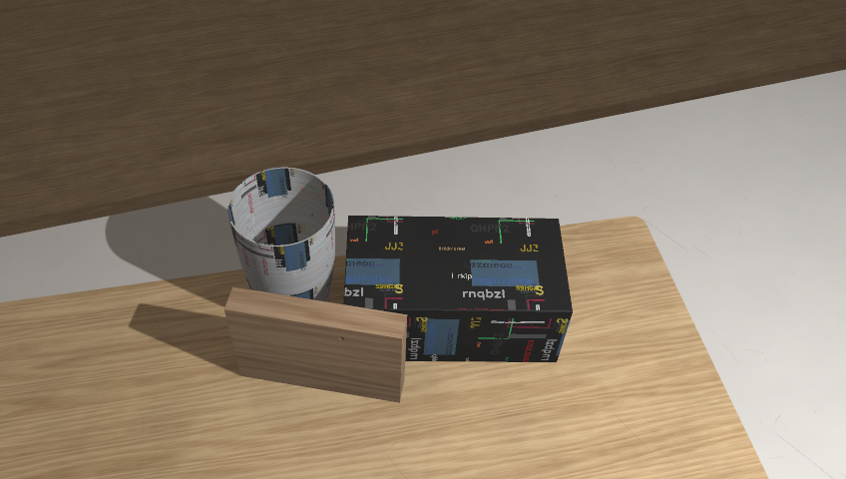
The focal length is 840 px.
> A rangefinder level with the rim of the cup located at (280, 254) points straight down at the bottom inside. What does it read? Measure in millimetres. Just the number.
122
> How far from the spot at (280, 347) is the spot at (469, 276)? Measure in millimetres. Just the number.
154
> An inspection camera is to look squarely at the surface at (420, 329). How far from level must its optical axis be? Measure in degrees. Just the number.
0
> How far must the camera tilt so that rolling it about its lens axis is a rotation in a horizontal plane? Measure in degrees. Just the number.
39
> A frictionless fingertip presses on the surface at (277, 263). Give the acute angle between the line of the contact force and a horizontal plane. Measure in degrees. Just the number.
1
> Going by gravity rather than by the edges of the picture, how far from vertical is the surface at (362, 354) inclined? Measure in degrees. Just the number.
0
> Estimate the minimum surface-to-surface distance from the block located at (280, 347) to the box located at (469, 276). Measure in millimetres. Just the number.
8
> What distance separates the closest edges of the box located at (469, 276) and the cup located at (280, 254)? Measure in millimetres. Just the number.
9
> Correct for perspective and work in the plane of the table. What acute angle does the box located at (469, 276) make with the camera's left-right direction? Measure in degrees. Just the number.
1
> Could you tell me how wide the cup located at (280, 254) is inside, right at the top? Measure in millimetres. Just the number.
77
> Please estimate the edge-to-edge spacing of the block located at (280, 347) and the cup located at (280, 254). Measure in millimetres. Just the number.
20
